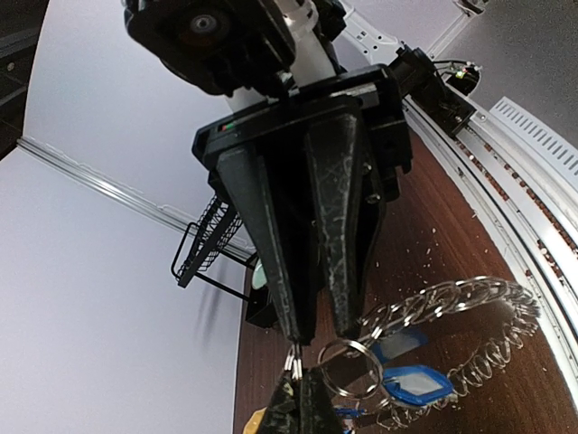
<question>How much further from the camera does the point at column 536, row 281 appear to be than the point at column 251, row 223? Tell me briefly.</question>
<answer>The point at column 536, row 281 is farther by 14.4 cm.</answer>
<question>If I'm looking through this camera, how far away is the point at column 351, row 12? Tell me briefly.</question>
<answer>Depth: 38.6 cm.</answer>
<question>The point at column 297, row 343 vs the point at column 163, row 55: is the first one nearer the camera?</question>
<answer>no</answer>
<question>How much distance separates the camera from the point at column 522, row 24? Tell me briefly.</question>
<answer>The camera is 37.4 cm from the point at column 522, row 24.</answer>
<question>Compute the norm of the vector from the point at column 191, row 47 to the point at column 536, row 281. Tell me briefly.</question>
<answer>Close to 35.9 cm.</answer>
